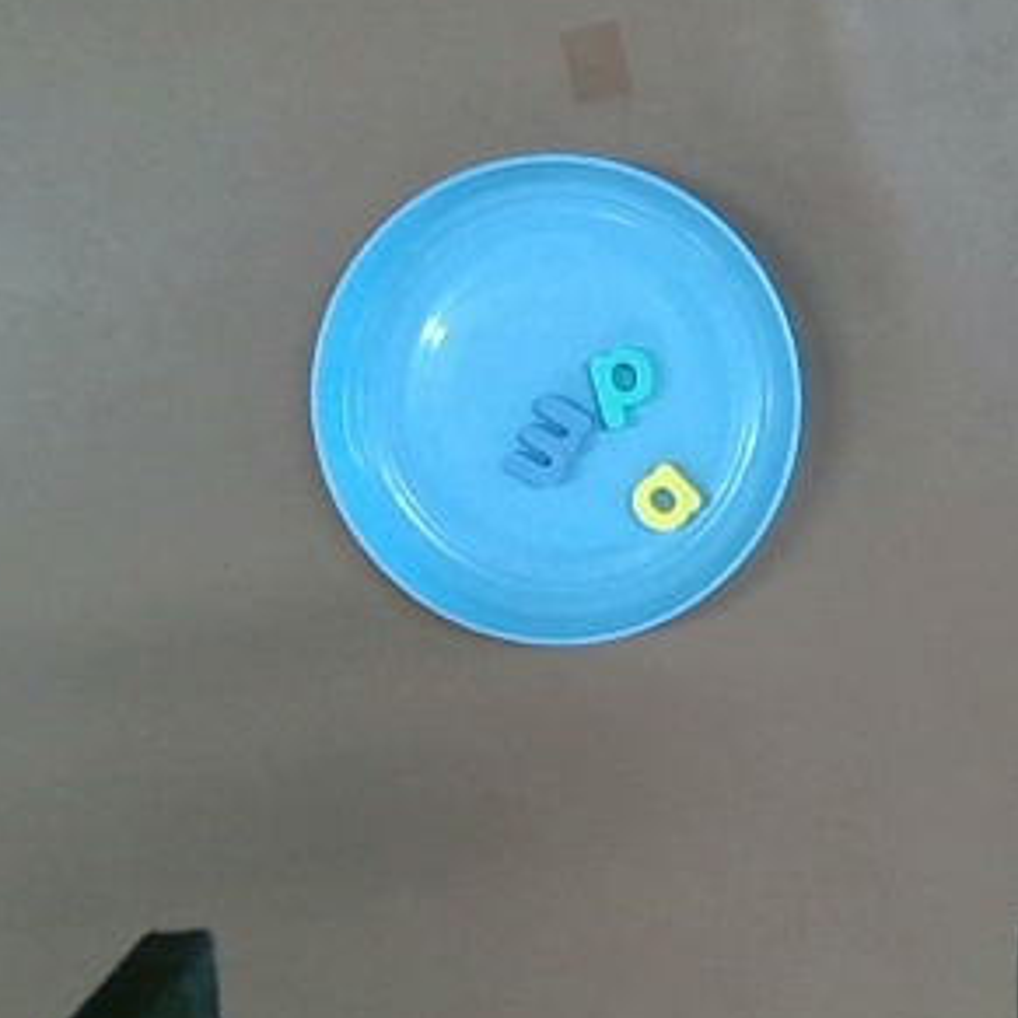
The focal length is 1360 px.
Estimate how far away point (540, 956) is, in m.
0.594
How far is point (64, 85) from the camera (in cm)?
56.1
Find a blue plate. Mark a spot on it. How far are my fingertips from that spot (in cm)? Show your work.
Where the fingertips would meet: at (625, 951), depth: about 16.4 cm
Blue plate: at (526, 267), depth: about 55.7 cm
Ahead = object depth - fingertip depth = 55.7 - 16.4 = 39.3 cm
Right of the fingertips: about -6.5 cm
Down from the fingertips: about -13.2 cm
Total distance = sqrt(ahead^2 + right^2 + down^2) = sqrt(39.3^2 + (-6.5)^2 + (-13.2)^2) = 42.0 cm
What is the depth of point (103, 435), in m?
0.575
